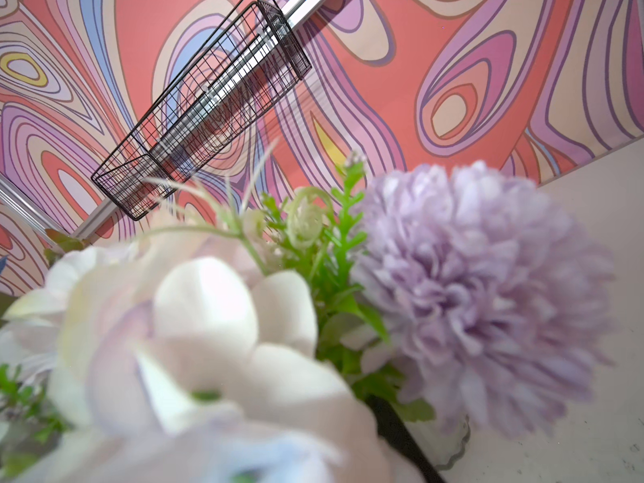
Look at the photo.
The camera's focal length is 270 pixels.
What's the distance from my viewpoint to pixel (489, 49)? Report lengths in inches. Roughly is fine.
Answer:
18in
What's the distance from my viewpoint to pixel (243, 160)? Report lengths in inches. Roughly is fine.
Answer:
23in
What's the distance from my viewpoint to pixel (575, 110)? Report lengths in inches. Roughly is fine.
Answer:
19in
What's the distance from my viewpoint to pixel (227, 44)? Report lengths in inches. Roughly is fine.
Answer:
19in
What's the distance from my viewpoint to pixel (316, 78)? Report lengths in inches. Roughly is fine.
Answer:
19in
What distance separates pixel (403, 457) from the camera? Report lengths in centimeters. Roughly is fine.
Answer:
7cm
